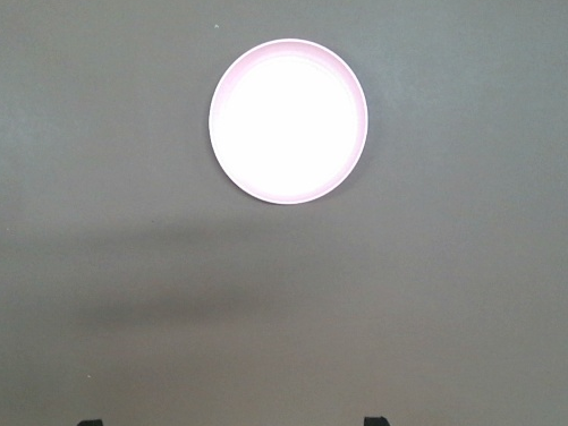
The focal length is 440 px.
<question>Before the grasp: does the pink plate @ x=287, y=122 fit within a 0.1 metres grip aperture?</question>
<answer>no</answer>
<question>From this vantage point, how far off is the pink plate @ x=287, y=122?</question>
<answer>The camera is 0.55 metres from the pink plate @ x=287, y=122.</answer>
